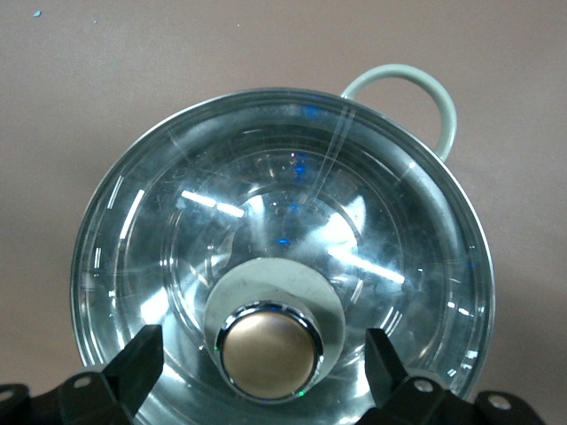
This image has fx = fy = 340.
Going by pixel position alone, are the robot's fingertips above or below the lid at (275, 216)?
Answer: below
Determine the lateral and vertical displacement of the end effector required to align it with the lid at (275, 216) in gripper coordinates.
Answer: right: 0.003 meters / up: 0.058 meters
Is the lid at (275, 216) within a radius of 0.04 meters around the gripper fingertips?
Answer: no
